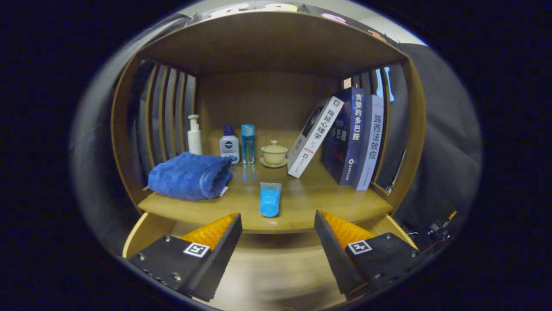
**Question:** camera to the wooden counter located at (x=310, y=203) distance pls
**Answer:** Around 25.6 cm

**Question:** camera to the blue cap located at (x=229, y=131) distance pls
**Answer:** Around 40.6 cm

**Question:** camera to the saucer located at (x=278, y=166) distance pls
**Answer:** Around 41.5 cm

